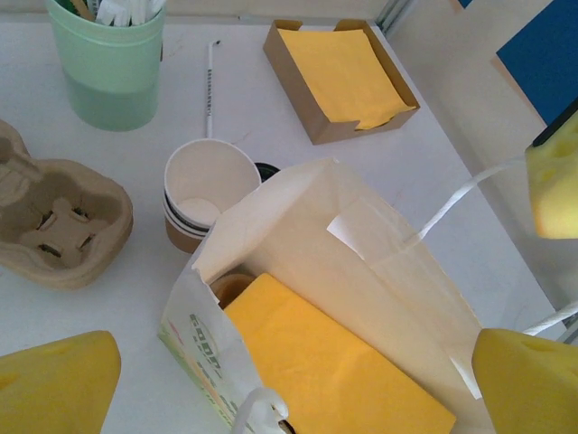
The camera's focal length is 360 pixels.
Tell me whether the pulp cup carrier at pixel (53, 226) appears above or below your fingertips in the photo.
above
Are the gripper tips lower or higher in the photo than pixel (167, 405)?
higher
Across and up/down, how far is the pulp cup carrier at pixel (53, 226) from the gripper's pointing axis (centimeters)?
23.3 centimetres to the left; 8.5 centimetres down
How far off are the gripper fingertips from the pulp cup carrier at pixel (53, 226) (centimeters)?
34.1 centimetres
